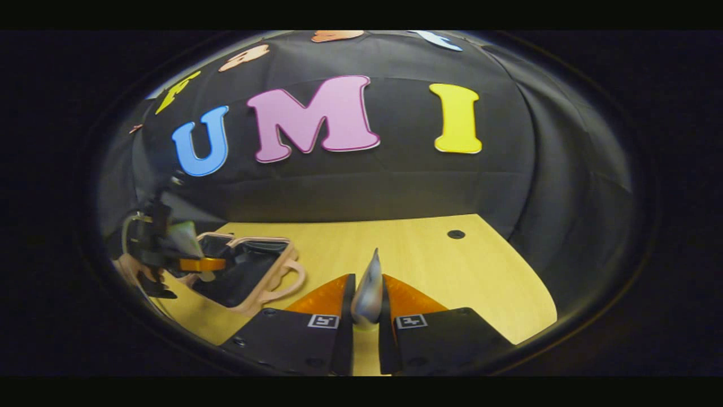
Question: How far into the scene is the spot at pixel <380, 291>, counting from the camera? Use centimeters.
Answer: 10.7

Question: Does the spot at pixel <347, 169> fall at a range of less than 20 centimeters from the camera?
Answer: no

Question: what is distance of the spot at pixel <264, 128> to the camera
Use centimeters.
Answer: 36.1

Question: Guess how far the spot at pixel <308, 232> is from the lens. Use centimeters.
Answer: 56.4

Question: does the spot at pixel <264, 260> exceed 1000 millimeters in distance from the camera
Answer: no

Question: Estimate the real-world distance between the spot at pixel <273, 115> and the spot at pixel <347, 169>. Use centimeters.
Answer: 29.6

